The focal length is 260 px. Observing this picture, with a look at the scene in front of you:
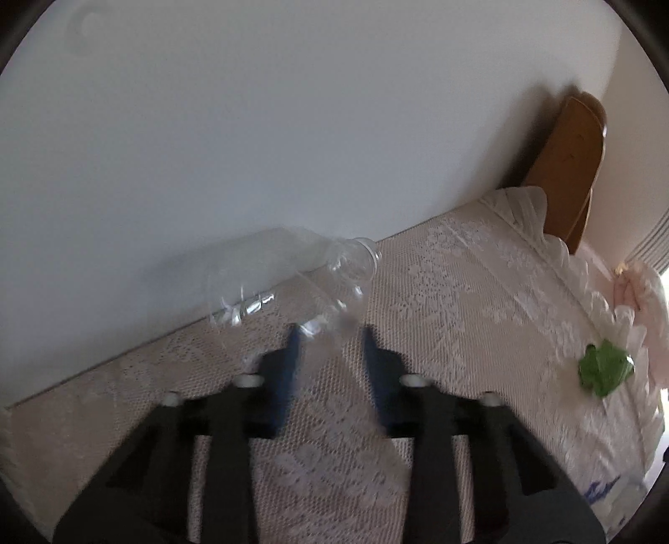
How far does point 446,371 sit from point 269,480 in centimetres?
11.7

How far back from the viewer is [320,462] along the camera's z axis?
10.1cm

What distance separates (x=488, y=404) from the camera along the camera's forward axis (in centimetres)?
6.8

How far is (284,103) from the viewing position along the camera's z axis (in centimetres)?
8.2

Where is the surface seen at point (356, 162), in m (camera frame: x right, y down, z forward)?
(0.014, -0.057, 0.125)

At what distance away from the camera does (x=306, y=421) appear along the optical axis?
0.114 m

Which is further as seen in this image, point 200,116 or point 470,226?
point 470,226

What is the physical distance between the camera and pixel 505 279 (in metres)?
0.194

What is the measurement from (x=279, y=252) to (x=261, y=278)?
0.019 metres

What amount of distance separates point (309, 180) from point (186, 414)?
11.1cm

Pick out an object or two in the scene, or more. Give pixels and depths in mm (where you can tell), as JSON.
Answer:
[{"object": "pink pillow", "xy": [644, 289]}, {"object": "white wall", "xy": [251, 126], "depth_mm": 83}, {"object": "clear plastic bottle", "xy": [293, 276]}]

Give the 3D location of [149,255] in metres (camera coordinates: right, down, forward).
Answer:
(-0.078, -0.008, 0.092)

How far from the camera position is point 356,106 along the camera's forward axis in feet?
0.327

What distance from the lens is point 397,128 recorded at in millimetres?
122

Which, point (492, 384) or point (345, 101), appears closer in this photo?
point (345, 101)

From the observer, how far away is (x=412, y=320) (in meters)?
0.159

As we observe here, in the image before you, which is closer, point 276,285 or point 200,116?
point 200,116

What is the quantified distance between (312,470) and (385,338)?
86mm
